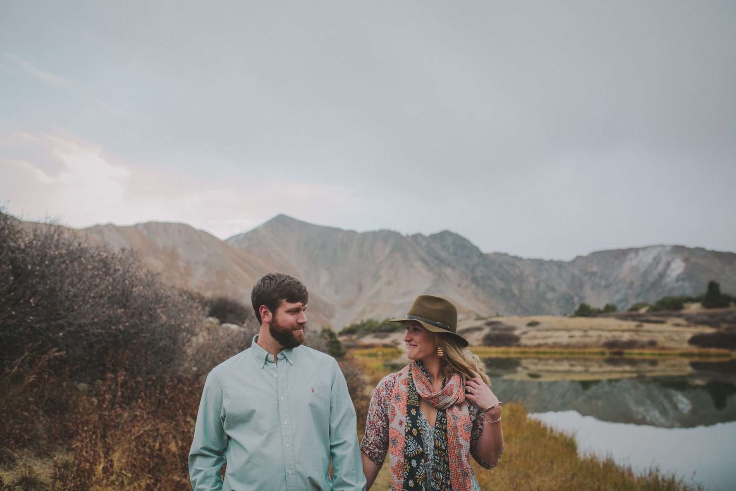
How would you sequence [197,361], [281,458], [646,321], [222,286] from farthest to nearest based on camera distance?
[222,286], [646,321], [197,361], [281,458]

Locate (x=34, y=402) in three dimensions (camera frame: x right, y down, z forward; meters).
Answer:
(-4.61, 2.16, 5.75)

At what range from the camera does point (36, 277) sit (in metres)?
6.98

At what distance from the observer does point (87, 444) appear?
15.1 feet

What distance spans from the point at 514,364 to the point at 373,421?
29.8m

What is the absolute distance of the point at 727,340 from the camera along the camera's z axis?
1266 inches

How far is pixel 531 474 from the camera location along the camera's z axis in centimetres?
688

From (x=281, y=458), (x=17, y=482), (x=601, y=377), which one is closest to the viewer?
(x=281, y=458)

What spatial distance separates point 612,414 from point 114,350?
671 inches

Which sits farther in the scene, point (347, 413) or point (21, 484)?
point (21, 484)

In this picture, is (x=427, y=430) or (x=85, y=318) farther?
(x=85, y=318)

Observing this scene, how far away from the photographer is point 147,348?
27.1 feet

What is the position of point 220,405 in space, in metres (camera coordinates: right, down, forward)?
(-0.82, 0.89, 2.31)

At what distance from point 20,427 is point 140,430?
142cm

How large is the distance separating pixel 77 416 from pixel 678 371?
2911cm

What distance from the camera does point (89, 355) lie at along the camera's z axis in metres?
7.71

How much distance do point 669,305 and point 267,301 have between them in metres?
71.2

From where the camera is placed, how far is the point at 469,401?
2.65m

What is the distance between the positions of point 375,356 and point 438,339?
32.2 m

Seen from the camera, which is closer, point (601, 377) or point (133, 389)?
point (133, 389)

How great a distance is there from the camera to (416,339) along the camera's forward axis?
275 centimetres

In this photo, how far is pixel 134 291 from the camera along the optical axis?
28.2ft

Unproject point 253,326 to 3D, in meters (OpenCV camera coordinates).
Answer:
(-3.07, 2.18, 11.18)
